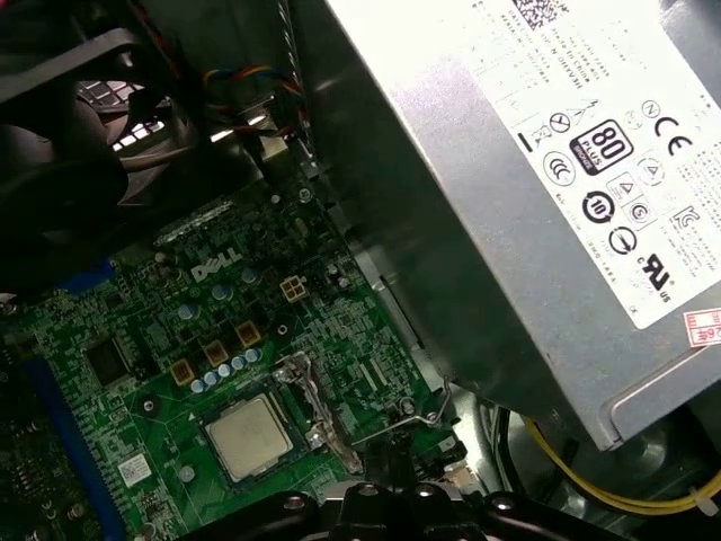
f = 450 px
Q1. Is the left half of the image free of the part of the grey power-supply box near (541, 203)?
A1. Yes

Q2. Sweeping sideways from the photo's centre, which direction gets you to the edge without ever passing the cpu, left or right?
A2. Right

